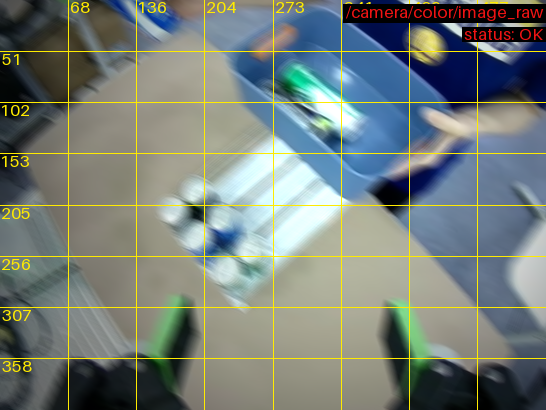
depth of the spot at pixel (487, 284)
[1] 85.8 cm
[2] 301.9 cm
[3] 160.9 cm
[3]
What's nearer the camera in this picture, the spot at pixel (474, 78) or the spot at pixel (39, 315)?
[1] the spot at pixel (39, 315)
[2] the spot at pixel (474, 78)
[2]
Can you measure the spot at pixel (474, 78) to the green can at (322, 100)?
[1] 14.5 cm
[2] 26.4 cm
[2]
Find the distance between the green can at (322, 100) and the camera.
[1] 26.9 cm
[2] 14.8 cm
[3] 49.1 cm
[3]
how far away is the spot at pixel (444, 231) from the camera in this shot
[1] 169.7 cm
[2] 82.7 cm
[1]
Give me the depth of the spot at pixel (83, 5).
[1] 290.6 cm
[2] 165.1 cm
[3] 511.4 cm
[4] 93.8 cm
[2]
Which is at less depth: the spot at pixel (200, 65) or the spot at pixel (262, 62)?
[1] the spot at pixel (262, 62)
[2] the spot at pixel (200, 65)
[1]
